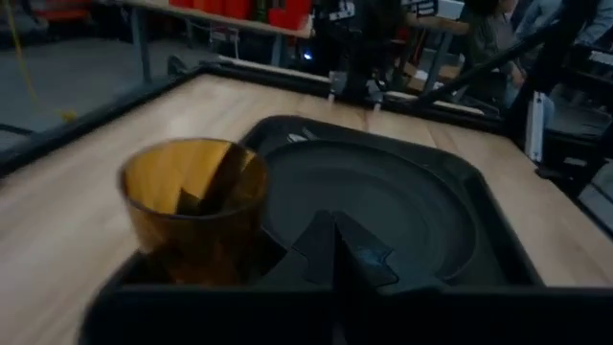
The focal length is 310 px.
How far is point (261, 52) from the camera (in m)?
3.028
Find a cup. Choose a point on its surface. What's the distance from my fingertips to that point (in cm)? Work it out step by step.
Where the fingertips would meet: pixel (337, 229), depth ≈ 11.0 cm
Cup: pixel (194, 180), depth ≈ 22.5 cm
Forward = object depth − fingertip depth = 22.5 − 11.0 = 11.5 cm
Right of the fingertips ≈ -9.3 cm
Down from the fingertips ≈ -1.5 cm
Distance = √(forward² + right² + down²) = √(11.5² + (-9.3)² + (-1.5)²) = 14.9 cm
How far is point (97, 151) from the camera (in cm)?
39.9
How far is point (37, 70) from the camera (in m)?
2.903
